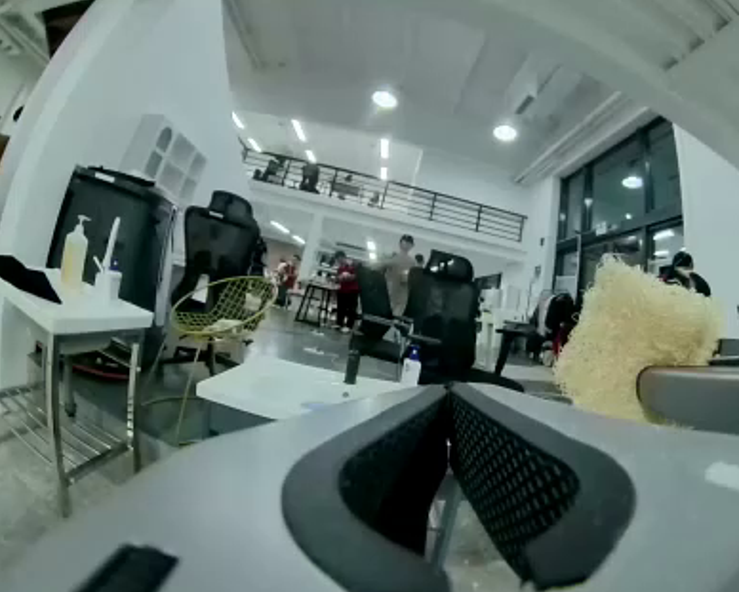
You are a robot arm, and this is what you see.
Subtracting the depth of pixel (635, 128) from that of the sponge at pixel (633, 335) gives -2.9 meters.
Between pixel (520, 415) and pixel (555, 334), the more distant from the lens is pixel (555, 334).
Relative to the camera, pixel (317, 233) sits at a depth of 6.3 meters.
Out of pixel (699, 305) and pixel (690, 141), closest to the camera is pixel (699, 305).
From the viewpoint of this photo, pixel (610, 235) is 3.8 meters away.
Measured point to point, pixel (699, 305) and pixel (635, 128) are 5.8 meters apart.
